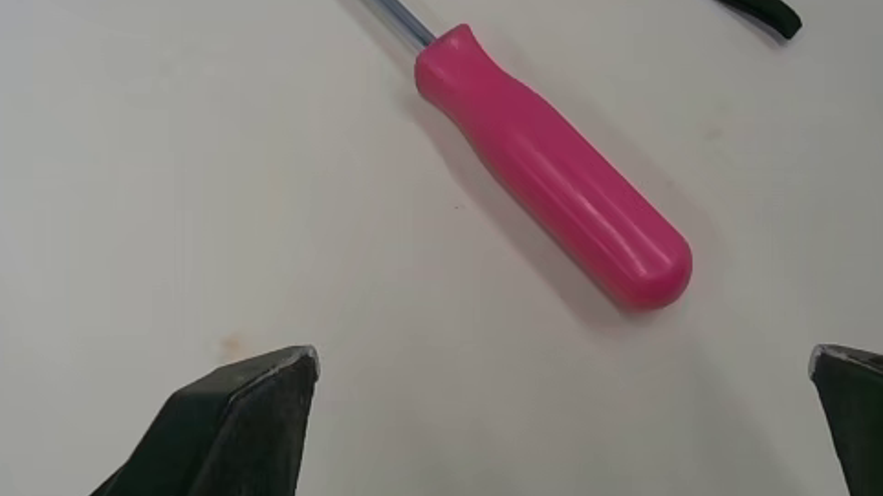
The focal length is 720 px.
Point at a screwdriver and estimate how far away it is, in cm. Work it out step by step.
Location: (601, 220)
Opposite edges: (429, 101), (481, 49)
Apparent size = √((481 − 429)² + (101 − 49)²) = 74 px
True size ≈ 1.9 cm
Distance from the camera = focal length × true size ÷ apparent size = 720 × 1.9 ÷ 74 = 18.5 cm
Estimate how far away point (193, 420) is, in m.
0.070
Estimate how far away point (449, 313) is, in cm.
18.2
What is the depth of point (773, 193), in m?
0.200
